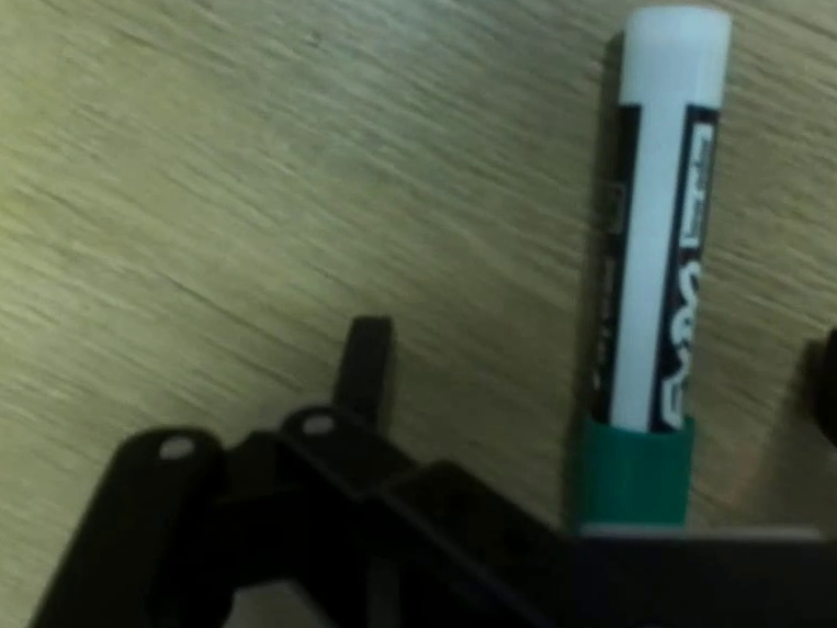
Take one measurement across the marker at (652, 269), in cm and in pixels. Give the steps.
Physical size ≈ 1.8 cm
Edges: (604, 265), (700, 274)
Size in the image = √((700 − 604)² + (274 − 265)²) = 96 px
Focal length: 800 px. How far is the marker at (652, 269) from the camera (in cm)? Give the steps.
Distance from the camera = focal length × physical size ÷ size in the image = 800 × 1.8 ÷ 96 = 15.0 cm
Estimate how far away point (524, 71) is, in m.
0.163
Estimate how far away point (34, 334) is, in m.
0.172
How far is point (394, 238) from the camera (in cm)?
16.8
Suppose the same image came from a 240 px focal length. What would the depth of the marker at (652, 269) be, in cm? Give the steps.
Distance from the camera = focal length × physical size ÷ size in the image = 240 × 1.8 ÷ 96 = 4.5 cm
